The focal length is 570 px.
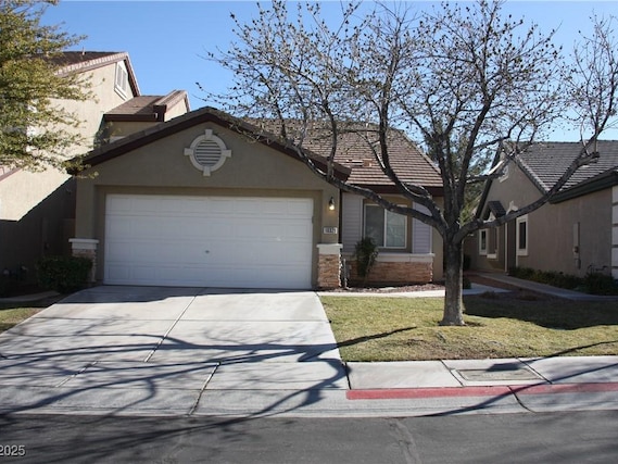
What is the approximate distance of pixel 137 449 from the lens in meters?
5.13

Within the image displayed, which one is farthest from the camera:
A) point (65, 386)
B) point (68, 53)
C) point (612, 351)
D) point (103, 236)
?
point (68, 53)

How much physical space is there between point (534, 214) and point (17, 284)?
16.8 metres

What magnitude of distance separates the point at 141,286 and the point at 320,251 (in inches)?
181

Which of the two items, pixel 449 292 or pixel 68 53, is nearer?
pixel 449 292

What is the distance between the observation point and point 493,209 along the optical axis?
23.3 meters

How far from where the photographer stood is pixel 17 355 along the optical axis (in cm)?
840

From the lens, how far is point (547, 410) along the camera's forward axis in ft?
20.1

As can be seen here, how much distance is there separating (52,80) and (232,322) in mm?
5761

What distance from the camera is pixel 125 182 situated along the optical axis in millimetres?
14515

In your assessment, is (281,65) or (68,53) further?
(68,53)

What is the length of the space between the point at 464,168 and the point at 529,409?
172 inches

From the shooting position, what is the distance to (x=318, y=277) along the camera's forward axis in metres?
14.2

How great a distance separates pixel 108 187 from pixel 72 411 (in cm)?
929

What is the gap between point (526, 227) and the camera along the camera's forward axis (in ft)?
70.4

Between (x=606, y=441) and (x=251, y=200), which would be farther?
(x=251, y=200)

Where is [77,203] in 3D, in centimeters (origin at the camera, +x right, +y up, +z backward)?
(-583, 71, -1439)

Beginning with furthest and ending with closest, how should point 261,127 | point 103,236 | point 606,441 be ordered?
1. point 103,236
2. point 261,127
3. point 606,441

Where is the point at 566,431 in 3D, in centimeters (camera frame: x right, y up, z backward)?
(246, -191, -545)

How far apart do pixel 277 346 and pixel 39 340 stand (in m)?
3.87

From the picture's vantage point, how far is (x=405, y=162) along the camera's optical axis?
17.0 metres

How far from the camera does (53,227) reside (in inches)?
664

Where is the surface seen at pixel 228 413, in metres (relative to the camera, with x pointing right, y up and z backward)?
(-0.87, -1.96, -6.17)
